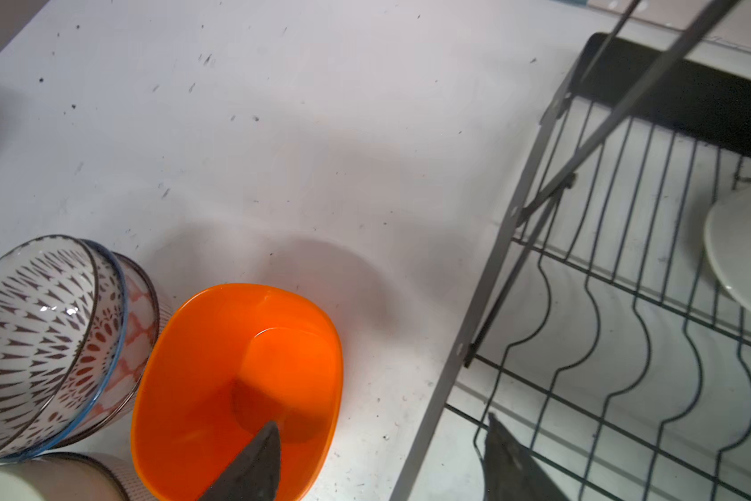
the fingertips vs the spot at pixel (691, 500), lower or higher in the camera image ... Higher
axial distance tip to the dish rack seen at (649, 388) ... 9.3 cm
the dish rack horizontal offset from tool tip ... Right: 19.4 cm
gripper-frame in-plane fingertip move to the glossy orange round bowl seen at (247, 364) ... Left: 10.6 cm / down: 8.7 cm
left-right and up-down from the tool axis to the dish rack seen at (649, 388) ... Right: 19.4 cm / down: 8.6 cm
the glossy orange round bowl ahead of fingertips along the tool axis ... 12.0 cm
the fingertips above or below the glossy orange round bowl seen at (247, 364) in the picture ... Below
